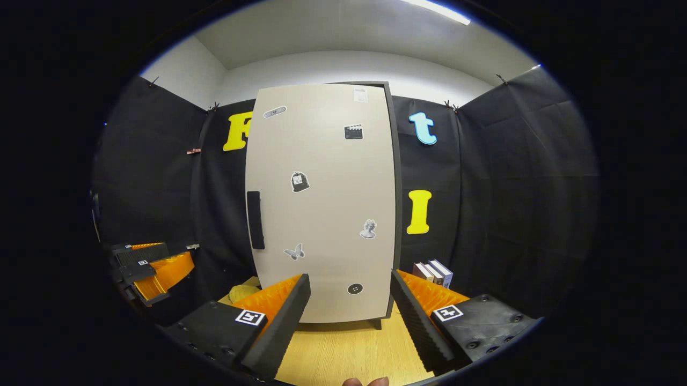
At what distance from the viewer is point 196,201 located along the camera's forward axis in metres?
0.690

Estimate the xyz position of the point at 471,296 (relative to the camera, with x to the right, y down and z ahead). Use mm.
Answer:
(857, 764, 730)

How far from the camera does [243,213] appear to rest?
79.0 centimetres

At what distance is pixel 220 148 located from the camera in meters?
0.732

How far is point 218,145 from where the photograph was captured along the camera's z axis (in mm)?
728

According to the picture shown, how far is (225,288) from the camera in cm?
74.3

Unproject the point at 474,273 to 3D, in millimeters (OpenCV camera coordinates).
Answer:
(829, 550, 759)

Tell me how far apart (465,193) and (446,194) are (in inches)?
5.94

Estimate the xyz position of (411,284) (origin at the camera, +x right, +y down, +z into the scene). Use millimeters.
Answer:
(48, 72, 103)

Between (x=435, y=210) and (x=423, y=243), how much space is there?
0.674 feet

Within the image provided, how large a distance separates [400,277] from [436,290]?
36 mm

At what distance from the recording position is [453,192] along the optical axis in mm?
816

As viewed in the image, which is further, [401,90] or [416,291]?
[401,90]

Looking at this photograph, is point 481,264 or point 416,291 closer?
point 416,291

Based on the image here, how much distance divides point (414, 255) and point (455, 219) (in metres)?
0.331

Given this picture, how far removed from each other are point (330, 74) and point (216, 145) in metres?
0.869

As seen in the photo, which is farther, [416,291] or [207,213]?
[207,213]

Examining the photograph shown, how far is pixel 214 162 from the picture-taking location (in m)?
0.725

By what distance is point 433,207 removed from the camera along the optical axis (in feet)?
2.657

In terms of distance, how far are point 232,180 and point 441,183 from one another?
3.618ft

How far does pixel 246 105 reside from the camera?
0.755m
